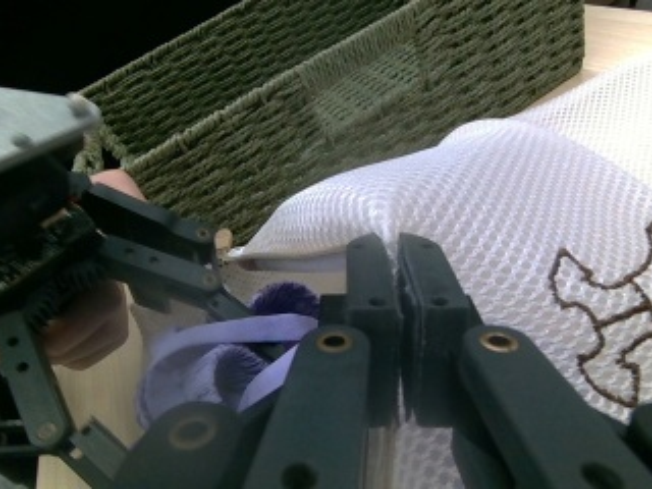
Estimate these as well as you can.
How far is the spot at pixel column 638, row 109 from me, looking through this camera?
I'd estimate 11.4 in.
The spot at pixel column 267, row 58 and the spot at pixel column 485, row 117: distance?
About 10.6 in.
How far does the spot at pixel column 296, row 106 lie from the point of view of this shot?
The spot at pixel column 296, row 106 sits about 10.9 in away.
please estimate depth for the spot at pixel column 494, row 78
It's 12.8 in away.
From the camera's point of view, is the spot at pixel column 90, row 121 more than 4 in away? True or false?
true
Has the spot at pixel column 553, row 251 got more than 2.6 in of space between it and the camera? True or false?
true
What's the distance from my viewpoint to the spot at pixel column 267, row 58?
I'd say 19.5 in.
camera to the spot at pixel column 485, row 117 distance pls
Somewhere near 13.4 in.
